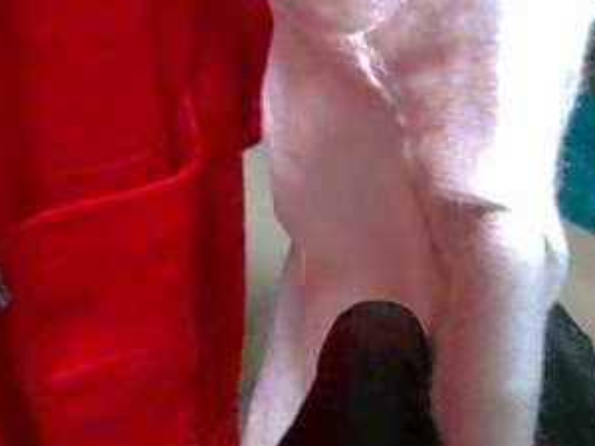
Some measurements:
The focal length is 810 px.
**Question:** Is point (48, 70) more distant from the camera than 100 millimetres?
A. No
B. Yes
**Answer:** B

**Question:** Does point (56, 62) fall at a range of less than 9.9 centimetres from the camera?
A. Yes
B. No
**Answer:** B

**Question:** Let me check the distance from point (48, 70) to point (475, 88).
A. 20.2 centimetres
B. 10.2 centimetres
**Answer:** A

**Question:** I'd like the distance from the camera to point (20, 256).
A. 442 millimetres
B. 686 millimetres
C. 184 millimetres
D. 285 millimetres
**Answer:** D

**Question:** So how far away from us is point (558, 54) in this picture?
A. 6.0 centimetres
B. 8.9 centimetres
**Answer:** A

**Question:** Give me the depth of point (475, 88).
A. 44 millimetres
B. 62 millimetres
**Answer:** B

